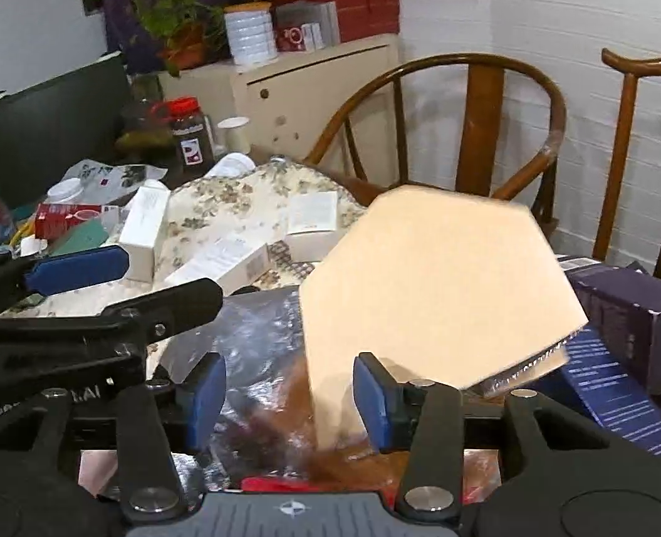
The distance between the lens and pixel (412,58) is 1.45 metres.
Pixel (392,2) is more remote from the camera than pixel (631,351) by 1.10 metres.
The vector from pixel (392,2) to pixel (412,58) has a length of 0.20 metres.
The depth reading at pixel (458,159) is 1.37 metres.
